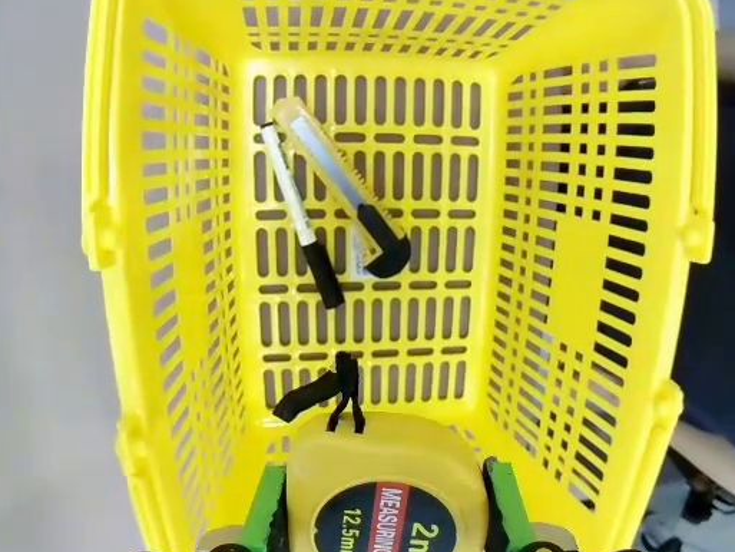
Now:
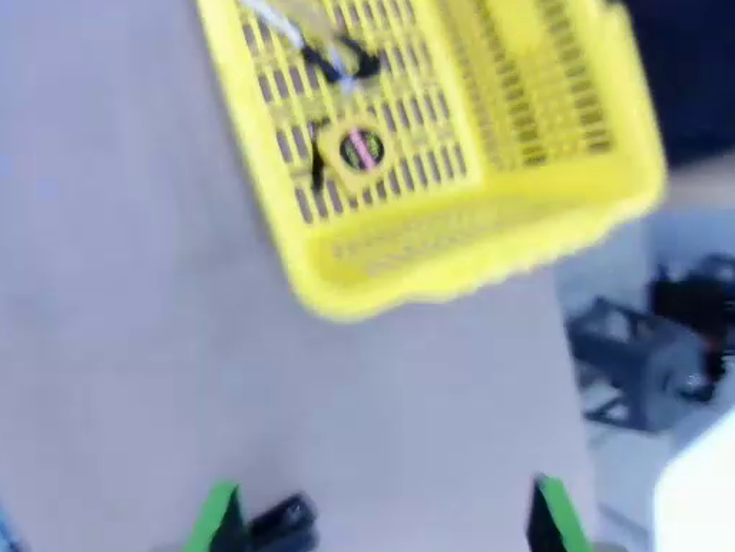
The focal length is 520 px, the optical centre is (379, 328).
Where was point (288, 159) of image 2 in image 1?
[266, 338]
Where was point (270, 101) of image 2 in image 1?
[263, 267]
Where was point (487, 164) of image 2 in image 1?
[485, 396]
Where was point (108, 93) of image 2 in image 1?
hidden
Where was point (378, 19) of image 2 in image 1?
[427, 191]
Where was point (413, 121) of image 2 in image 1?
[422, 325]
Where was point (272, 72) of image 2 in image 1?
[275, 232]
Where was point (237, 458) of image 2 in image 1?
out of view
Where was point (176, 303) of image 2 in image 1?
hidden
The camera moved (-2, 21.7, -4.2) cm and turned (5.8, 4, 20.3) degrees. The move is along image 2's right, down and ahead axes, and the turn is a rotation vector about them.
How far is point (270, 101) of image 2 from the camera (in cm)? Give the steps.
In image 1: (263, 267)
Lens distortion: too large to triangulate
Estimated depth ≈ 39.8 cm
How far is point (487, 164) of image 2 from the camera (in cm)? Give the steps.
In image 1: (485, 396)
Lens distortion: too large to triangulate
Estimated depth ≈ 45.2 cm
